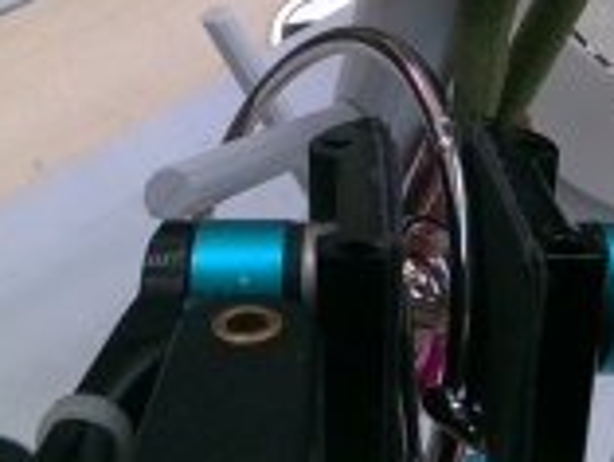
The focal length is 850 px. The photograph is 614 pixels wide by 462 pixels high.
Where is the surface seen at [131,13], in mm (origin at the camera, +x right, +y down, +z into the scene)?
(-71, -89, 343)

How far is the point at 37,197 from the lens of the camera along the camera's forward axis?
285mm

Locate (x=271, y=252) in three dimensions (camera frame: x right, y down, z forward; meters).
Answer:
(-0.003, 0.002, 0.086)

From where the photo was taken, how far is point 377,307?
0.267 ft

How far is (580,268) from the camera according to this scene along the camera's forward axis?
0.249 ft

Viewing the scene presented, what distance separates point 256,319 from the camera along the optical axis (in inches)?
2.91

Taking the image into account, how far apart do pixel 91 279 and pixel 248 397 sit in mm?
222

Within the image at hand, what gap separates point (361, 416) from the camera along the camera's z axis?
84 millimetres

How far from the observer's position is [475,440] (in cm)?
9.2

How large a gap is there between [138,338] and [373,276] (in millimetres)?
23

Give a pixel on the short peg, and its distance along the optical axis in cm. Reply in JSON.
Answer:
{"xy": [248, 170], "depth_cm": 10.3}

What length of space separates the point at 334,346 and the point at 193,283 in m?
0.01

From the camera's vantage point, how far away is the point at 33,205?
0.28 metres

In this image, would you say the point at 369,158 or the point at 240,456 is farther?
the point at 369,158

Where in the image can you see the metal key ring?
[404, 103]

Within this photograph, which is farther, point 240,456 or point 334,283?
point 334,283

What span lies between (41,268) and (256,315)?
217 mm

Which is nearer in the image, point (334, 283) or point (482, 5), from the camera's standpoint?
point (334, 283)

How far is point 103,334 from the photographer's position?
269mm
